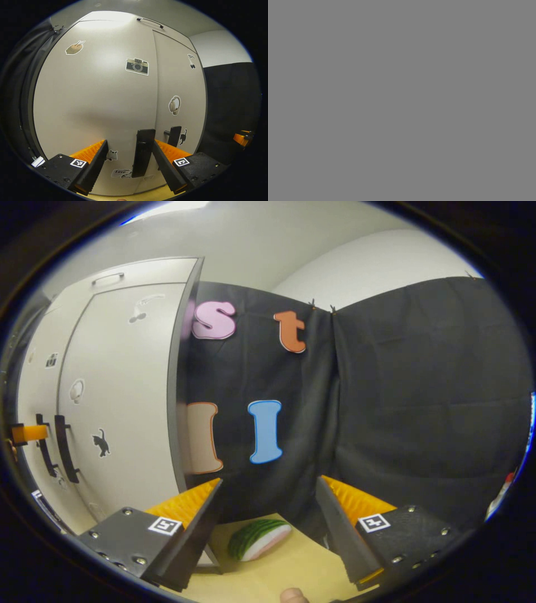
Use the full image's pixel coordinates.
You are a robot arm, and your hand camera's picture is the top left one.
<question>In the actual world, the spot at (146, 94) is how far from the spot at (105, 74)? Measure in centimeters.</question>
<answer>8.4 centimeters</answer>
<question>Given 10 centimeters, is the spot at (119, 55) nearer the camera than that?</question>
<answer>No</answer>
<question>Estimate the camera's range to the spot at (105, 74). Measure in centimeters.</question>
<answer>14.1 centimeters</answer>
